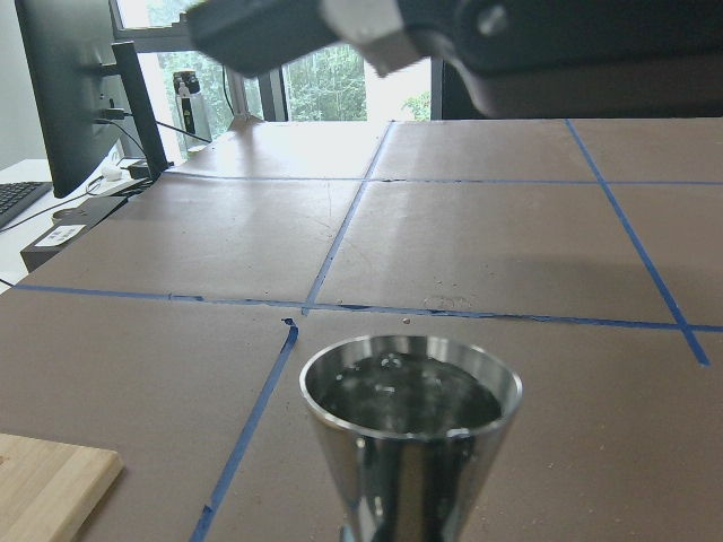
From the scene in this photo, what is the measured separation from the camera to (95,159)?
978 millimetres

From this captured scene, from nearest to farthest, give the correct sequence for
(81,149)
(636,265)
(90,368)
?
1. (90,368)
2. (636,265)
3. (81,149)

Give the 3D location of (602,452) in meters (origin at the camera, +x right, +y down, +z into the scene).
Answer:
(0.188, 0.139, 0.409)

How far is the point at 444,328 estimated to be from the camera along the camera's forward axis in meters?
0.558

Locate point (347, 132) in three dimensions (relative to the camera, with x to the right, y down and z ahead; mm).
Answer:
(-34, -330, 1225)

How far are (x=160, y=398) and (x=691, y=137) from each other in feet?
3.568

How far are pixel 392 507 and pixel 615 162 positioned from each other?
0.928 m

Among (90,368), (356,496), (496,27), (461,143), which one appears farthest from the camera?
(461,143)

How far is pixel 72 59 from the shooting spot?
2.866ft

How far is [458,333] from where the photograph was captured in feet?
1.792

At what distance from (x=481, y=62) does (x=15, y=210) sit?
4.347ft

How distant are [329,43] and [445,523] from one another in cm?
17.2

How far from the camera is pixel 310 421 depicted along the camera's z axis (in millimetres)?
455

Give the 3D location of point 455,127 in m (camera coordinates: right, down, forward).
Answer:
(0.216, -0.339, 1.211)

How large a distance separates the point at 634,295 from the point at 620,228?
6.89 inches

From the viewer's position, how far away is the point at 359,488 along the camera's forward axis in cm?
19.1

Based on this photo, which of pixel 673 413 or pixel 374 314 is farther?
pixel 374 314

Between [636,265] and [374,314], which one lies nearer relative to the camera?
[374,314]

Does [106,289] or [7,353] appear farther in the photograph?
[106,289]

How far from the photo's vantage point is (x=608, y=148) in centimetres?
101.9

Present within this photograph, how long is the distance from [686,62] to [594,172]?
912 mm

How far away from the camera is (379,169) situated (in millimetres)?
991

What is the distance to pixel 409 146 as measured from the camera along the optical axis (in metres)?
1.105
